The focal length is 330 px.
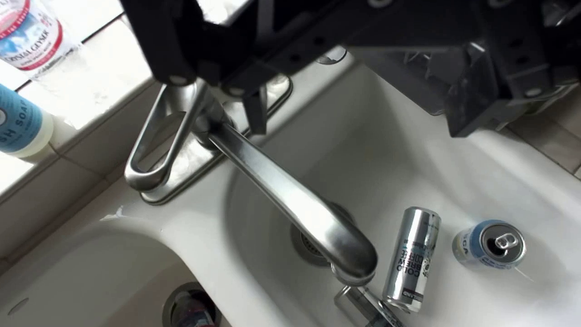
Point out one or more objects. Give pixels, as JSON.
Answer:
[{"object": "spout", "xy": [291, 195]}, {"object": "base plate", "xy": [191, 159]}]

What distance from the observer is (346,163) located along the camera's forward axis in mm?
452

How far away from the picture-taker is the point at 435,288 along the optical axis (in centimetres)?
38.8

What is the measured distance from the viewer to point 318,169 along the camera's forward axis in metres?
0.448

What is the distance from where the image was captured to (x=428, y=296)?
385 mm
